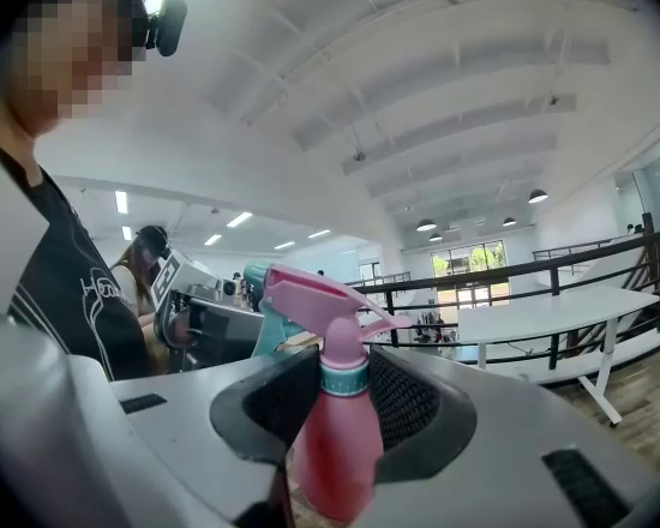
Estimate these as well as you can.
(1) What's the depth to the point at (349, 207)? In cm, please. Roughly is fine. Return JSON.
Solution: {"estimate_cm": 478}
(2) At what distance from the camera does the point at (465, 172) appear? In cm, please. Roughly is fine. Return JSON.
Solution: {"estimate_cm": 417}
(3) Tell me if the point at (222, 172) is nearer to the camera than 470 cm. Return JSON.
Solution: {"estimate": true}
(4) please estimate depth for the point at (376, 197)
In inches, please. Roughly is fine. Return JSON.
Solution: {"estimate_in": 215}
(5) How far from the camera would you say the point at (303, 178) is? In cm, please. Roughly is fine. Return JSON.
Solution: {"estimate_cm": 343}
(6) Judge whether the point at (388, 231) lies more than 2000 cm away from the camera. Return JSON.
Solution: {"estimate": false}
